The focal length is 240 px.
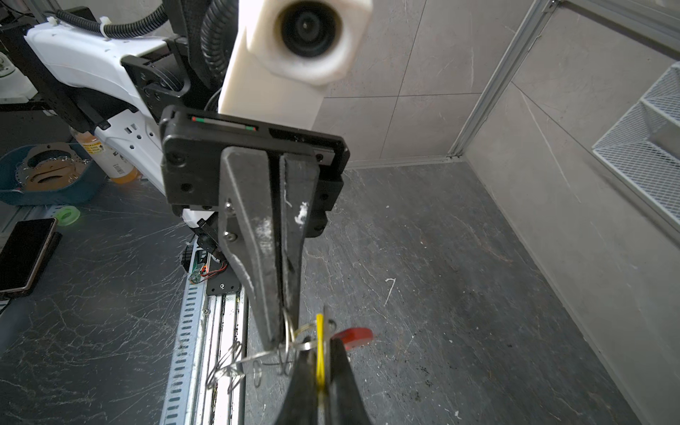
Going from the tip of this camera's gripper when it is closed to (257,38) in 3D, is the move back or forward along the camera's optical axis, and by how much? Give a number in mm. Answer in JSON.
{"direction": "back", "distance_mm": 22}

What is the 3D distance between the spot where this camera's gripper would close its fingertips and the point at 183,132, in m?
0.105

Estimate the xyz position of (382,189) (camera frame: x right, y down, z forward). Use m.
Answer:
(0.172, -0.065, 0.715)

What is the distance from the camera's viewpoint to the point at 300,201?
0.113 m

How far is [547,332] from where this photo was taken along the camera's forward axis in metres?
0.507

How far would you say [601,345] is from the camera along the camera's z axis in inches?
19.47

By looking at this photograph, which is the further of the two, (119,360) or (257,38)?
(119,360)

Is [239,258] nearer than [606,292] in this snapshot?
Yes

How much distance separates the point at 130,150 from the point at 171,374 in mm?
370

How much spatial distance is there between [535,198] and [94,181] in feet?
3.773

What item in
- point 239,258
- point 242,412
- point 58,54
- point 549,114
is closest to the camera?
point 239,258

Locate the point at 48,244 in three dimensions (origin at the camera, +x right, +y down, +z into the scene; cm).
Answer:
(-62.2, 6.5, 53.6)

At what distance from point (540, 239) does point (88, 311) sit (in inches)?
41.17

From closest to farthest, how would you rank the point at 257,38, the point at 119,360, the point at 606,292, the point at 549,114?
the point at 257,38 → the point at 119,360 → the point at 606,292 → the point at 549,114

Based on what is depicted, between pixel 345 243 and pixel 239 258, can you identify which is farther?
pixel 345 243

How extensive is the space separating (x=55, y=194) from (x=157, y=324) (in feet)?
1.385

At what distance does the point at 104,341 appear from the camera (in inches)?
17.88

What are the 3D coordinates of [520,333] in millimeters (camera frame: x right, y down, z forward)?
(414, 239, 503)

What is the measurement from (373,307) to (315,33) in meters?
0.518

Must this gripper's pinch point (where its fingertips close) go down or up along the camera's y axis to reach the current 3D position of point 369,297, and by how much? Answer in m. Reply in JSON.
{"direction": "down", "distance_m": 0.126}

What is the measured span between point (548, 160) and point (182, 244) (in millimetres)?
908

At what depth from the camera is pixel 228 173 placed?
0.352ft

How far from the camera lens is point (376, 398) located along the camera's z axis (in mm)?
429

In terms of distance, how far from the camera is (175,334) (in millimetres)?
467

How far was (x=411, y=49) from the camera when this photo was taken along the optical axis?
598 mm

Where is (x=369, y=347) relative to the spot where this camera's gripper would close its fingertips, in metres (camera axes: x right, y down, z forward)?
(0.090, 0.200, 0.380)

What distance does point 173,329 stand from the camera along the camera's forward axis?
0.472 m
